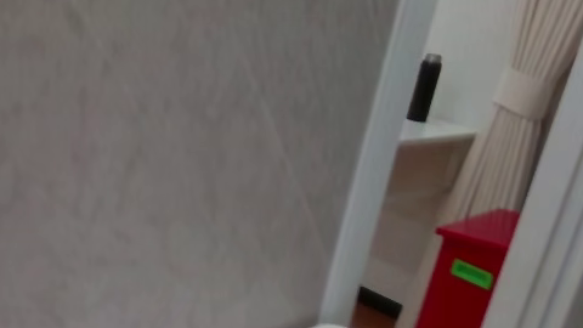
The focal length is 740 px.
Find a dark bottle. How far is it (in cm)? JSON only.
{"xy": [432, 63], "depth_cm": 236.6}
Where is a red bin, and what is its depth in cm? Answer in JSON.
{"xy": [475, 243], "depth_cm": 192.8}
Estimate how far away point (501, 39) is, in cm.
228.5
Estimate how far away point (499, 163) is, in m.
2.317
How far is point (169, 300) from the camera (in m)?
0.667
